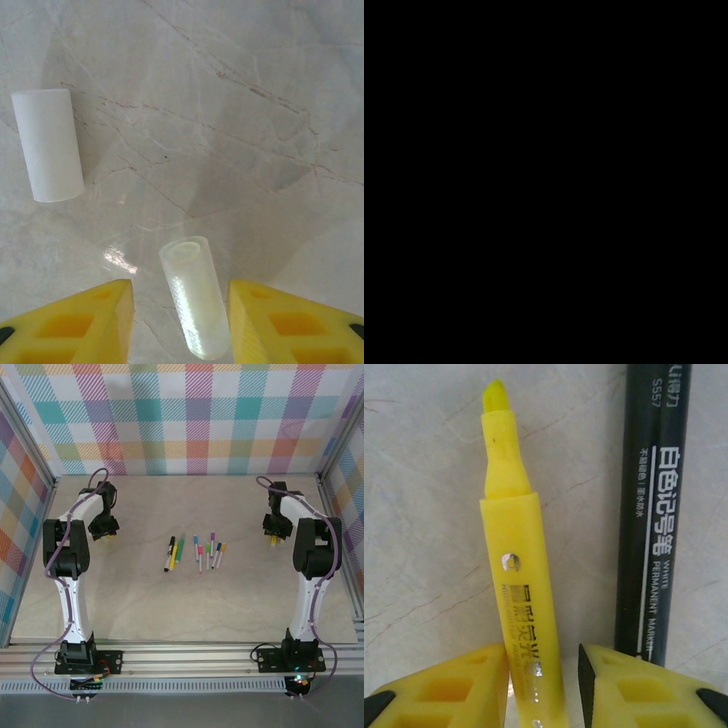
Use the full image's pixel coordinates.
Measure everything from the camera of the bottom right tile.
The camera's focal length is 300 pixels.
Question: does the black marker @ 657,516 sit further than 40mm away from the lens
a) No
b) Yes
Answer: b) Yes

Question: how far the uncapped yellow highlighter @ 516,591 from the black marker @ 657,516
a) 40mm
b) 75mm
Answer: a) 40mm

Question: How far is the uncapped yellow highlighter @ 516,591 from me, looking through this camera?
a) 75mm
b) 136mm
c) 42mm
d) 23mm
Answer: a) 75mm

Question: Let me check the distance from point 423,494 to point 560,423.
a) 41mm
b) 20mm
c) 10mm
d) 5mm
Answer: a) 41mm

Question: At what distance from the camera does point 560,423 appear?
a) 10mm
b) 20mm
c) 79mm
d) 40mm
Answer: c) 79mm

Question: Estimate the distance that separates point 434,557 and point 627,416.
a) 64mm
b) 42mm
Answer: a) 64mm

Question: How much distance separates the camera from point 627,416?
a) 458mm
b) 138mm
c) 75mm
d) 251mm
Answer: c) 75mm

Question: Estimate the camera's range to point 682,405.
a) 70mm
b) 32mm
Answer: a) 70mm

